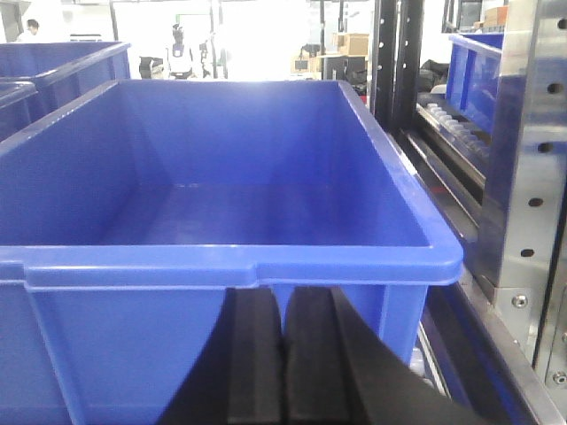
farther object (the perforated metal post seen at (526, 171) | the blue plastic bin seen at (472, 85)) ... blue plastic bin
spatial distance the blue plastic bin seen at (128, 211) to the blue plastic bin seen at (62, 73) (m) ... 0.292
